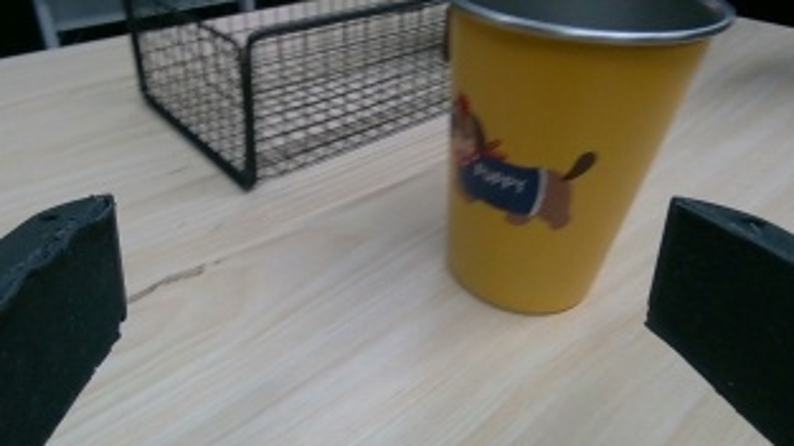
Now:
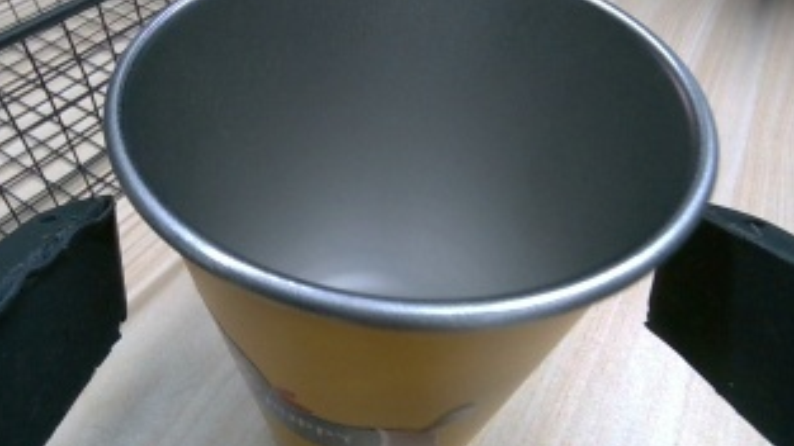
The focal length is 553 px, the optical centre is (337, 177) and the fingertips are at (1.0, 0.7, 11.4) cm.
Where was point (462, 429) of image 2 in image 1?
[593, 214]
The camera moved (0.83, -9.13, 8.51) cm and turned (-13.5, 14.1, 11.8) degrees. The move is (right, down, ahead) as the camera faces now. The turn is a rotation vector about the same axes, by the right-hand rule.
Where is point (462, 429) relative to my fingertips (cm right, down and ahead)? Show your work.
Same point in image 1: (593, 214)
Lens distortion: small
Without the rotation = (593, 214) rotated by (13.5, -14.1, -11.8) degrees = (435, 48)
Parallax in y = 48 - 429 = -381 px
Pixels from centre = 48 - 177 = -129 px
Depth = (focal length * move down - pixels from centre * move ahead) / parallax = (553 * (-9.13) - (-129) * 8.51) / (-381) = (-5048.89 - (-1097.79)) / (-381) = -3951.1 / (-381) = 10.4 cm
Right of the camera = (x - centre x) * depth / focal length = (462 - 337) * 10.4 / 553 = 2.4 cm
Down from the camera = (y - centre y) * depth / focal length = (429 - 177) * 10.4 / 553 = 4.7 cm
From the fingertips = (right, down, depth) - fingertips = (2.4, 4.7, 10.4) - (1.0, 0.7, 11.4) = (1.4, 4.0, -1.0) cm
Between the fingers? no
